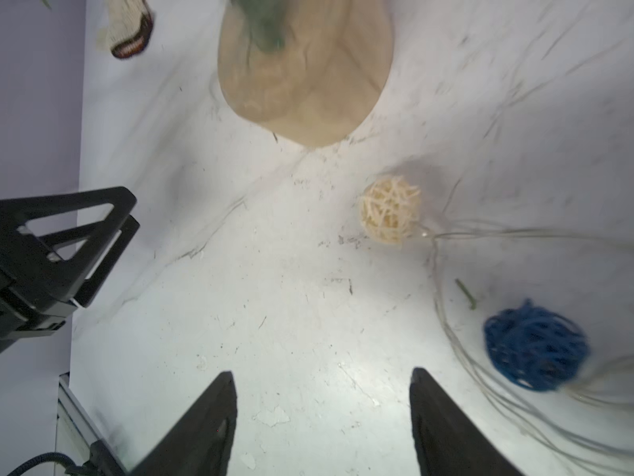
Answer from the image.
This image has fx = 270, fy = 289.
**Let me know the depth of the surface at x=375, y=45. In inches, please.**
5.3in

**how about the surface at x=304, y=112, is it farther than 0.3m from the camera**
no

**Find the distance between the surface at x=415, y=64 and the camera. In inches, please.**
5.6in

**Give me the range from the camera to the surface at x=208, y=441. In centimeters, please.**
7.6cm

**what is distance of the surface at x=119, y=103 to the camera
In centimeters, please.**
38.3cm

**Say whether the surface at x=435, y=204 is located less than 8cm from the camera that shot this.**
no

